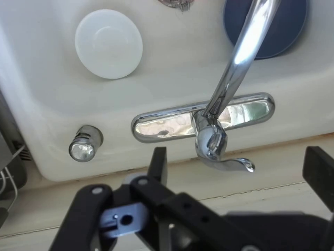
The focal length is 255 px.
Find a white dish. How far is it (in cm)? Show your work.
Pixel: (109, 43)
Endpoints: (85, 67), (132, 21)
Apparent size = sqrt((132 - 85)^2 + (67 - 21)^2) = 66 px
True size ≈ 13.7 cm
Depth = focal length * true size / apparent size = 255 * 13.7 / 66 = 52.9 cm
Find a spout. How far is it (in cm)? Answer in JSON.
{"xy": [240, 58], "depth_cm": 30.0}
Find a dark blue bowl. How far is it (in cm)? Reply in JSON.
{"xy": [284, 31], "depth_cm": 53.0}
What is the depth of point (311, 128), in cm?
47.5
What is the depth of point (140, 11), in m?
0.55
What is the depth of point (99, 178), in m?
0.48
